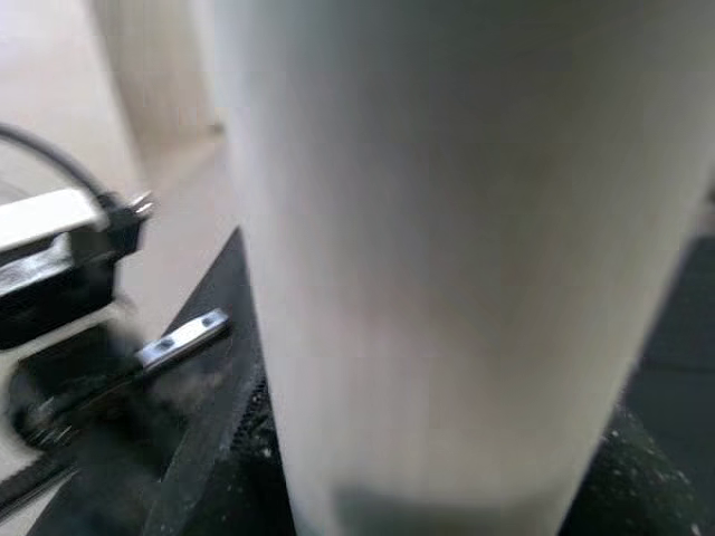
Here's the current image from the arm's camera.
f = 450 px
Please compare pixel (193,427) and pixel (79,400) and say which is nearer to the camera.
pixel (193,427)
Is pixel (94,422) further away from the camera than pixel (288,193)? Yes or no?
yes
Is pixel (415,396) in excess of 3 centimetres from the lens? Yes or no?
yes
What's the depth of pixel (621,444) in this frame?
6.4 centimetres
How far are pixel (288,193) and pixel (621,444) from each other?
5.8 centimetres
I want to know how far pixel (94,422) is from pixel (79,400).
1.4 centimetres
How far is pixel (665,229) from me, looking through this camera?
4.7 centimetres
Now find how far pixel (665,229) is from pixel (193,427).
6.4 centimetres
